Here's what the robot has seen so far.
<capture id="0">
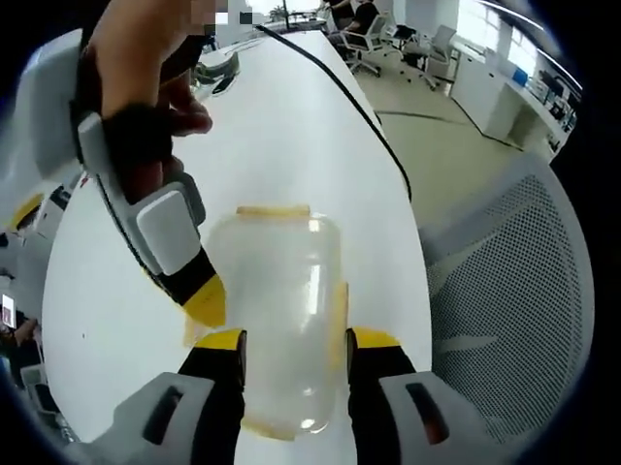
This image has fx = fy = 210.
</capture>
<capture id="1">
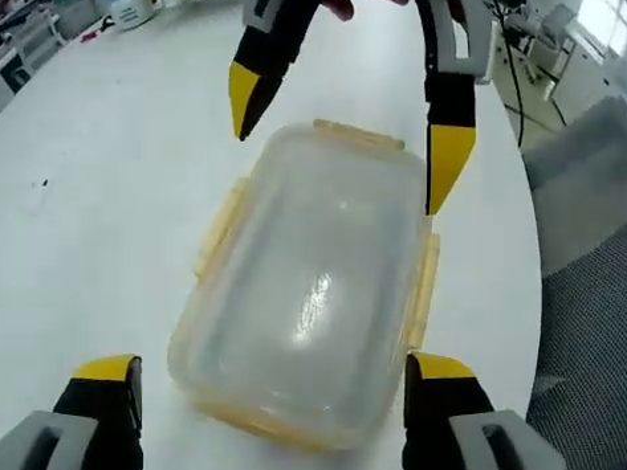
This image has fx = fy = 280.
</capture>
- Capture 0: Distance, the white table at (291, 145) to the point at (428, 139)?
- 63.5 inches
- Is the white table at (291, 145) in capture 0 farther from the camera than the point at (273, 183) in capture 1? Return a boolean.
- true
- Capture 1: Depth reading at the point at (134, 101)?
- 12.0 inches
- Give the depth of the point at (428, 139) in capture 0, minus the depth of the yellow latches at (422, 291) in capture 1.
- 45.3 inches
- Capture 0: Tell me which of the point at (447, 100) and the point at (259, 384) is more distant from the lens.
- the point at (447, 100)
